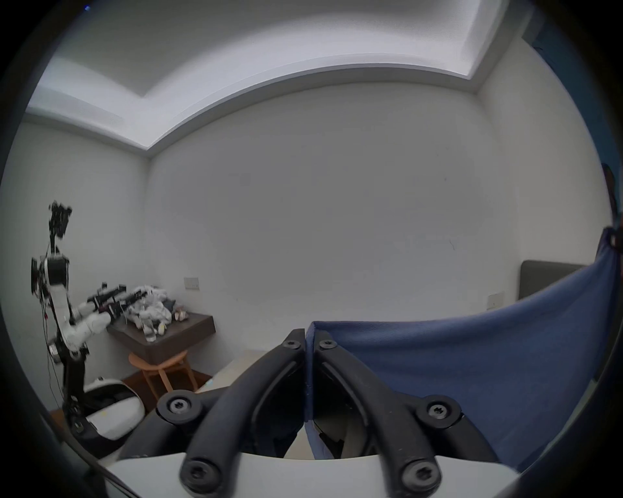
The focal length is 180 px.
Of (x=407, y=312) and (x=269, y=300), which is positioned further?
(x=269, y=300)

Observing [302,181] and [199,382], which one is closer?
[302,181]

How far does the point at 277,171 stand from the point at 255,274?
658mm

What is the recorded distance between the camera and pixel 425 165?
0.892 metres

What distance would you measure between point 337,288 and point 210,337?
3.523 feet

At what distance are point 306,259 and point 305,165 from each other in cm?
56.4

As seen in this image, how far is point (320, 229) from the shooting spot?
3.360 ft

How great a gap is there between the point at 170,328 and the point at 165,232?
2.797 feet

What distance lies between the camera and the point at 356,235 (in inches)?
38.77

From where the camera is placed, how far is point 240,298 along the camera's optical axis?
114.0 cm

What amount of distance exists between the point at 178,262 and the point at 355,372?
5.364 feet

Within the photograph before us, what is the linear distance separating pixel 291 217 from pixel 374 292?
63.7 centimetres

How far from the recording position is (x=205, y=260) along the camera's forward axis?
119.6cm

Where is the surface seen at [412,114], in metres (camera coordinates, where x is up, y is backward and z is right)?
(0.895, -0.888, 0.669)

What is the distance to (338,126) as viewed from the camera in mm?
992

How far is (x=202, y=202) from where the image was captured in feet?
3.919

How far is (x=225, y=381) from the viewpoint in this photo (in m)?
0.751

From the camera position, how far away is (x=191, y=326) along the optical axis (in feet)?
3.249

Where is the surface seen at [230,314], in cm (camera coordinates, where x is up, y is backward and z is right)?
(-44.9, -116.3, -57.0)

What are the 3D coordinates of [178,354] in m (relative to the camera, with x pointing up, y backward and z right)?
(-0.641, -0.813, -0.814)

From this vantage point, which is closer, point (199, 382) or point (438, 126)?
point (438, 126)
